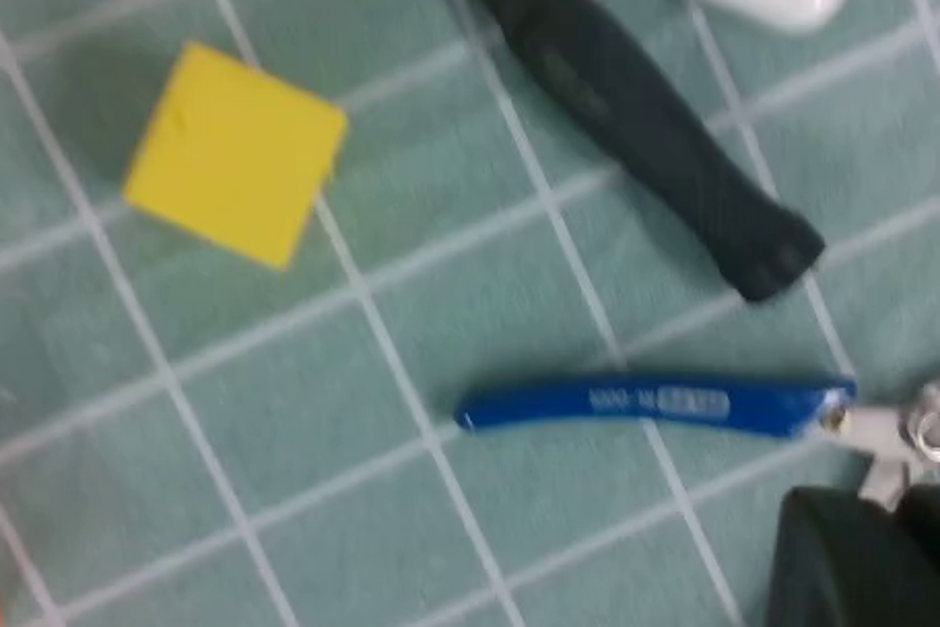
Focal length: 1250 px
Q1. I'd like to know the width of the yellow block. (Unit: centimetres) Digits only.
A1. 3.4

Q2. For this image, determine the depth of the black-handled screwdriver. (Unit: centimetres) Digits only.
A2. 26.5

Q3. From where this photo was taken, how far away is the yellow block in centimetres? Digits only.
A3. 24.4

